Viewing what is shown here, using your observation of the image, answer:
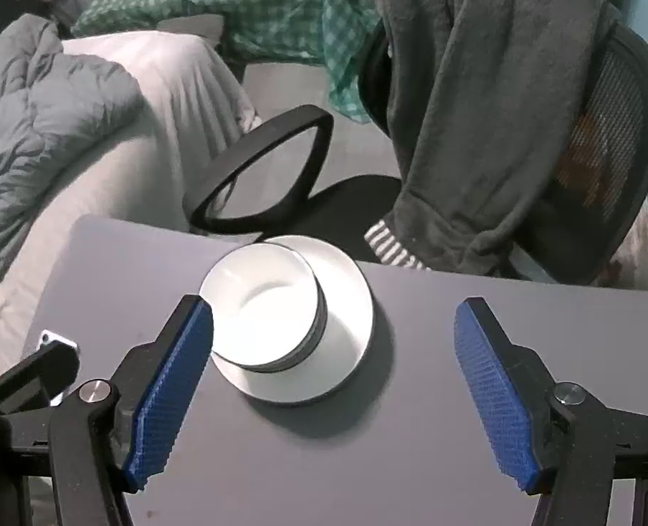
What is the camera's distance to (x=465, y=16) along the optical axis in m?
0.400

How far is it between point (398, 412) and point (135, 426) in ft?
1.167

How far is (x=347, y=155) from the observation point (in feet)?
4.258

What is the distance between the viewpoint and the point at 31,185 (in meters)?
0.821

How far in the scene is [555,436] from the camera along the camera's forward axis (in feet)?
0.252

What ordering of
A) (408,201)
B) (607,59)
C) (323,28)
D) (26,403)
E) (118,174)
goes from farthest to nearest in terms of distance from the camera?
(323,28), (118,174), (408,201), (607,59), (26,403)

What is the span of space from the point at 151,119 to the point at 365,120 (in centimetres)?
66.5

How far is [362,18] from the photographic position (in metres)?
1.387

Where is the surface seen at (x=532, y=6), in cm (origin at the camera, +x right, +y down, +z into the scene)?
(20.8, -24.7, 34.8)

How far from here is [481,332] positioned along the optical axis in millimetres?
107

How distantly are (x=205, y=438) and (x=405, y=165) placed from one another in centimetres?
47.3

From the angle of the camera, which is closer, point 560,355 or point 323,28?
point 560,355

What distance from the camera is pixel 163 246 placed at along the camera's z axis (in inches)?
20.22

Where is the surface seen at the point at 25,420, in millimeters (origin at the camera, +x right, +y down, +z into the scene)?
(-66, 38, 78)

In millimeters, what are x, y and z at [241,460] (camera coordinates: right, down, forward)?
(-81, 198, 404)

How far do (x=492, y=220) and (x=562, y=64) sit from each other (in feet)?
0.823

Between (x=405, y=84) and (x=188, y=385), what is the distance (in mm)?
520

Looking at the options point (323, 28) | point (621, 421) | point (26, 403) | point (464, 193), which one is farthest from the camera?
point (323, 28)

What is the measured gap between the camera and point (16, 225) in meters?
0.828

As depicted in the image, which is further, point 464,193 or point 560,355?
point 464,193

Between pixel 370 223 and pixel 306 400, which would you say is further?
pixel 370 223

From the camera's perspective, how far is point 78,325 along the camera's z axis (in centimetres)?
48.9

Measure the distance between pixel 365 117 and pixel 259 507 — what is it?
3.889 feet
